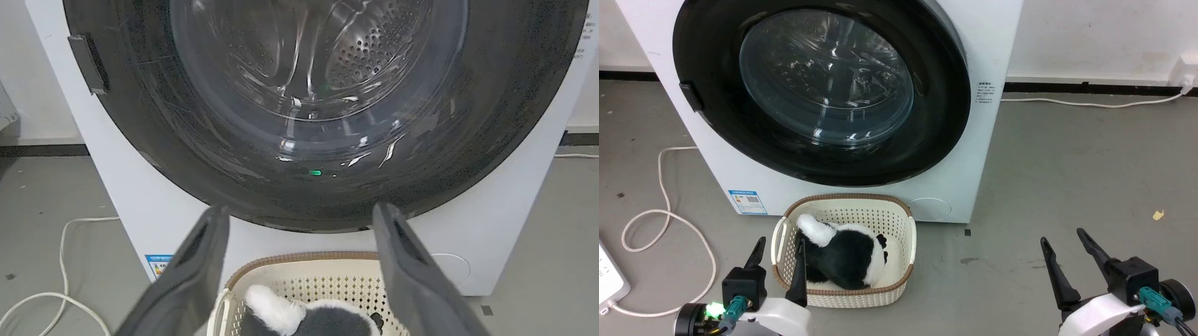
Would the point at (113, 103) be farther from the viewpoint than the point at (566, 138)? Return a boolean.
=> False
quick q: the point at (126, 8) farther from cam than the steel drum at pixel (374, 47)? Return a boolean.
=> False
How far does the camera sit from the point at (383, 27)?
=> About 41.9 centimetres.
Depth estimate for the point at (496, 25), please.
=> About 35.2 centimetres.
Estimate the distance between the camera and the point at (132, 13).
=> About 38.0 centimetres.
